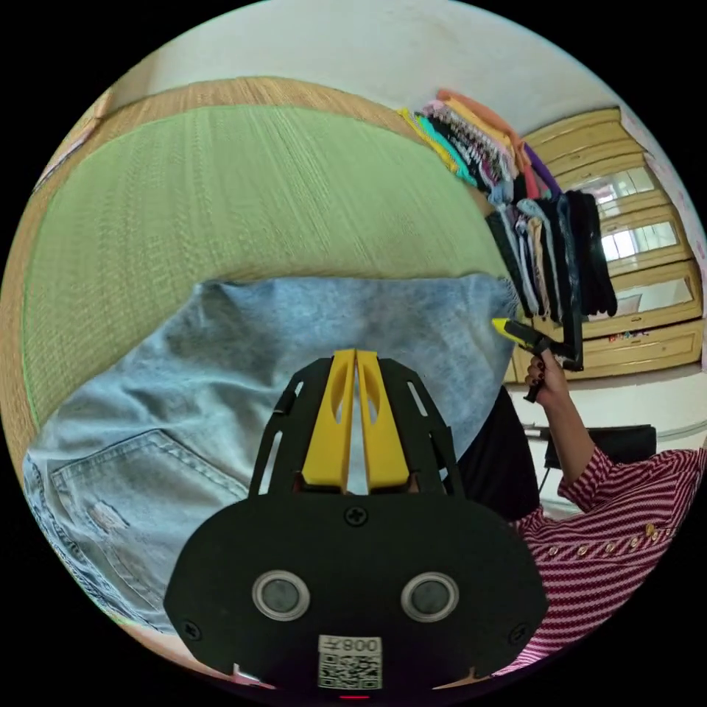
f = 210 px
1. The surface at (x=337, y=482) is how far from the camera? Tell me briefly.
That's 6.1 cm.
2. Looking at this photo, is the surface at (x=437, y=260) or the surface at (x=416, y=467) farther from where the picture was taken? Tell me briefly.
It would be the surface at (x=437, y=260).
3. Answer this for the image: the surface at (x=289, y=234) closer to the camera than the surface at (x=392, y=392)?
no
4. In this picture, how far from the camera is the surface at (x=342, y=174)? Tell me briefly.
Estimated at 24.3 cm.
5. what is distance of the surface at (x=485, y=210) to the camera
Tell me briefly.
About 59.2 cm.
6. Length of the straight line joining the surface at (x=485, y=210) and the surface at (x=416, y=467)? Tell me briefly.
Looks like 94.8 cm.
